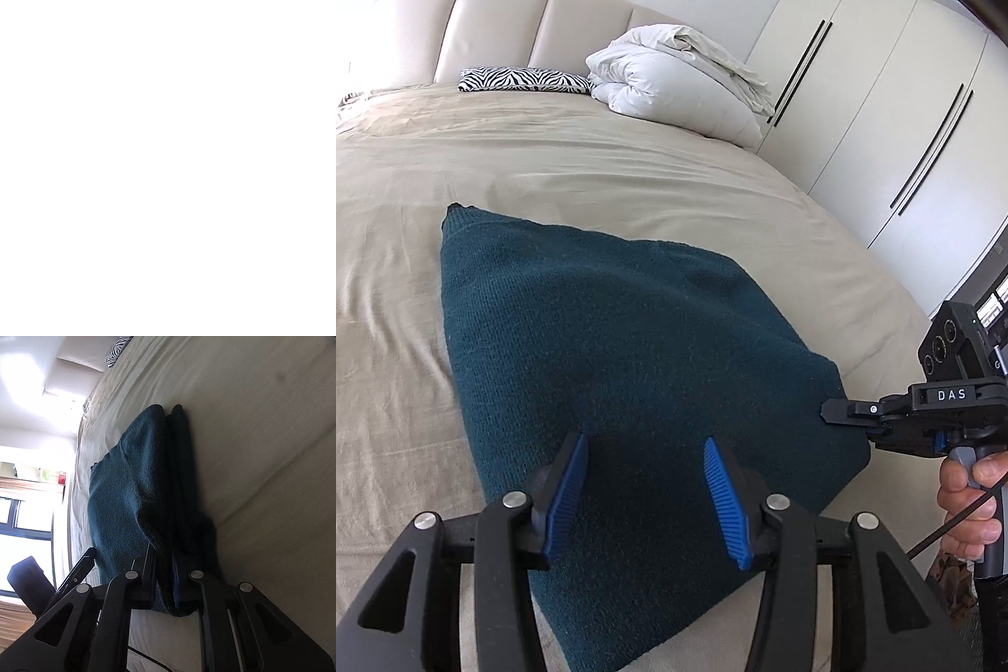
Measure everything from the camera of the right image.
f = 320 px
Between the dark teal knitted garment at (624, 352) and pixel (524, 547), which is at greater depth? I think the dark teal knitted garment at (624, 352).
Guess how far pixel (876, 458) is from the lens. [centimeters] The depth is 25.0 centimeters.
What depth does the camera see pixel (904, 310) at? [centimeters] It's roughly 63.8 centimeters from the lens.
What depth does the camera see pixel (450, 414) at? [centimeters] The depth is 14.1 centimeters.
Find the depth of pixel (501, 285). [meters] Looks like 0.134 meters.
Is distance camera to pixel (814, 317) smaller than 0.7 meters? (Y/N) Y
